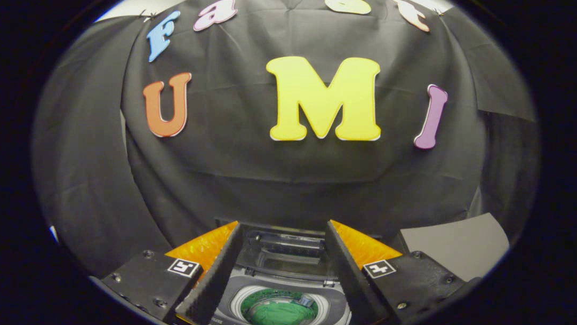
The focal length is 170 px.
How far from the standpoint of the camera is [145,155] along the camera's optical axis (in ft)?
2.094

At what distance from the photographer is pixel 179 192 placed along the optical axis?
2.273ft

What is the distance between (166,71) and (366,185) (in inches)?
38.88

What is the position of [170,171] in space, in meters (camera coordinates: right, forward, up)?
(-0.543, 0.658, -0.053)

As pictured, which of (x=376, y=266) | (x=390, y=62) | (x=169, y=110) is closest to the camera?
(x=376, y=266)

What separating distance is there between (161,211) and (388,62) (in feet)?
4.359

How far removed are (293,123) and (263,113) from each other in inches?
4.15

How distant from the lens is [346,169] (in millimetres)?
565

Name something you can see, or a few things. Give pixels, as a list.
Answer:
- washing machine (283, 283)

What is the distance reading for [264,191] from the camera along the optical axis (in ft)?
2.071

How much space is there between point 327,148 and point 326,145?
0.012m

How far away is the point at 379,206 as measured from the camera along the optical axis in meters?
0.597

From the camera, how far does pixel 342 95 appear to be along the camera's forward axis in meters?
0.470

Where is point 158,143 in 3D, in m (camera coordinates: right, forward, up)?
(-0.597, 0.613, 0.095)

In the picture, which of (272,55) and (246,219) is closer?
(272,55)

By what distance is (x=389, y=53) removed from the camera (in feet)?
1.275

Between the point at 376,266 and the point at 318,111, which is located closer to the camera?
the point at 376,266

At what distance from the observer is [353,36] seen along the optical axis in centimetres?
38.8
